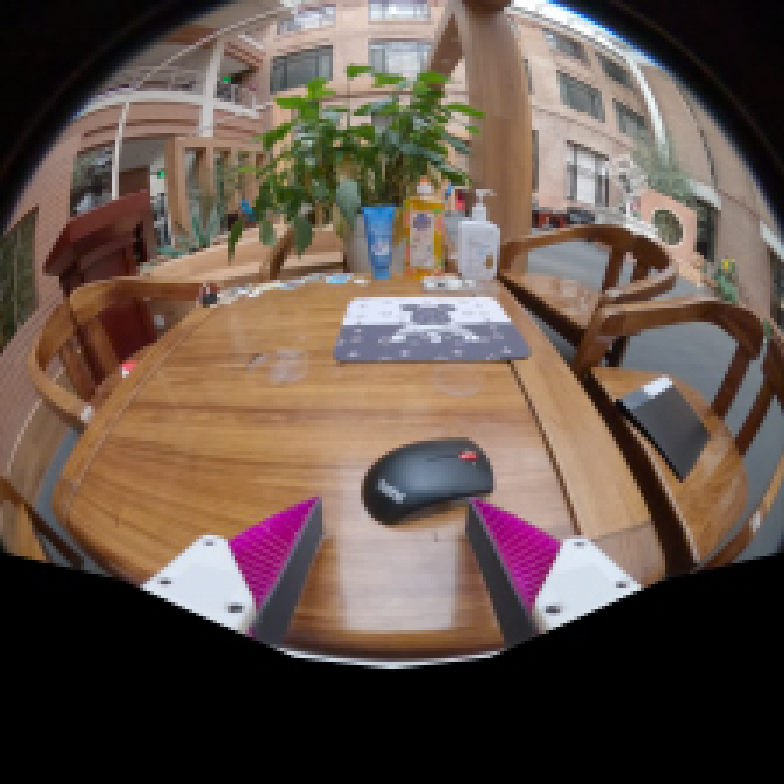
Determine whether the yellow-labelled container or the black computer mouse is closer to the camera. Return JSON.
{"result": "black computer mouse"}
Judging from the image, how far is the blue cup at pixel column 379, row 239 from the yellow-labelled container at pixel column 425, row 236, in cm? Return JSON.
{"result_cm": 9.3}
In terms of distance to the camera, which is greater: the round wooden table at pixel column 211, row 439 or the white bottle? Return JSON.
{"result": "white bottle"}
Estimate depth: the blue cup. In cm, please. Return JSON.
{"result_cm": 57.0}
